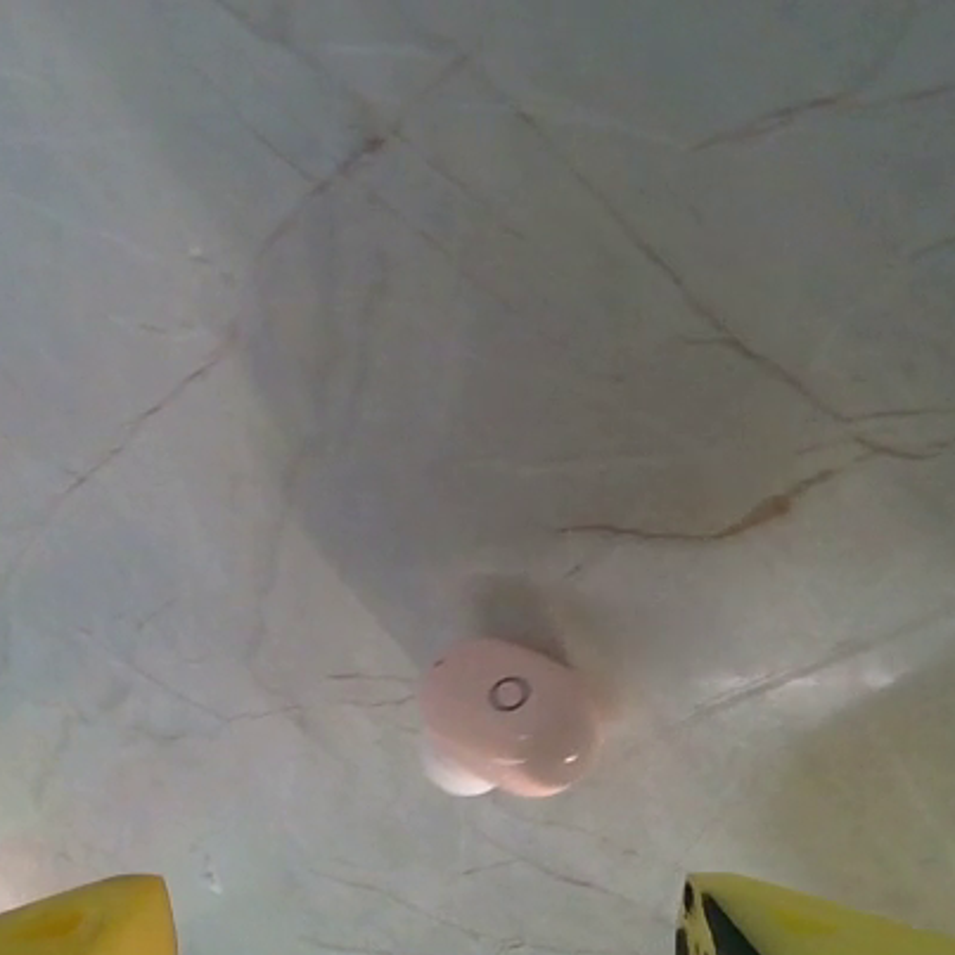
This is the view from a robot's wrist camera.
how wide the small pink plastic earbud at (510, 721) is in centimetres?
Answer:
about 1.9 centimeters
